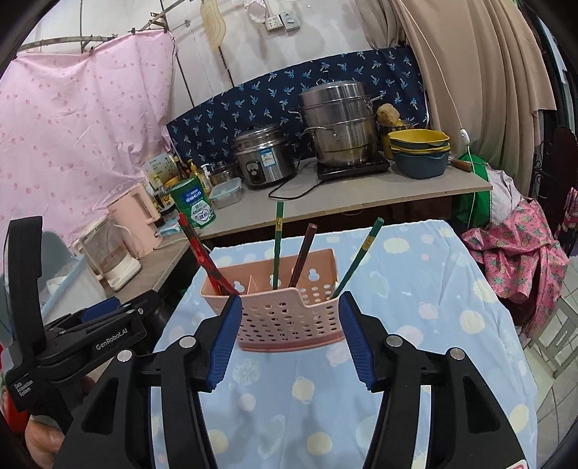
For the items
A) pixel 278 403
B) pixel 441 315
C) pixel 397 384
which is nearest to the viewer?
pixel 397 384

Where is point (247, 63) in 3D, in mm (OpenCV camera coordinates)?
(-233, -960, 976)

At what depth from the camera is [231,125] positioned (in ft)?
3.596

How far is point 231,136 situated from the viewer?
3.740 feet

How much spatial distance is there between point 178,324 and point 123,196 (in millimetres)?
504

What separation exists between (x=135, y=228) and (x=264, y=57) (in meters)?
1.074

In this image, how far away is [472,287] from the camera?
1.008ft

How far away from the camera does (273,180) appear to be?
951 mm

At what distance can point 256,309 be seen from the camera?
10.96 inches

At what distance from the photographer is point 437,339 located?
0.855 feet

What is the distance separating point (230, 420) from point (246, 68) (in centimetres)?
143.1

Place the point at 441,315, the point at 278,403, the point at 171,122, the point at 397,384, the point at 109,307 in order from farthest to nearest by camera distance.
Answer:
the point at 171,122, the point at 441,315, the point at 278,403, the point at 109,307, the point at 397,384

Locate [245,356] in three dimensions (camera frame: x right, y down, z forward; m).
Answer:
(-0.075, 0.207, 0.339)

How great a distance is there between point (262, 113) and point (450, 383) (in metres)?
1.219

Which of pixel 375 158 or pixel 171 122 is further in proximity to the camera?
pixel 171 122

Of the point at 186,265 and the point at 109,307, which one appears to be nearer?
the point at 109,307

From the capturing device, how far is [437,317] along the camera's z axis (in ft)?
0.958

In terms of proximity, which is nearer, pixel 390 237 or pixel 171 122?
pixel 390 237

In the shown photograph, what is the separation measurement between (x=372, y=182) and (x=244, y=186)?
63.9 centimetres

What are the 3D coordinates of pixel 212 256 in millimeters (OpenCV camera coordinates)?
(-228, 65, 641)

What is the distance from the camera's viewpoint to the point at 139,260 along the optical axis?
693 millimetres

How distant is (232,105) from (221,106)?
2.49 inches

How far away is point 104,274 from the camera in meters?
0.571
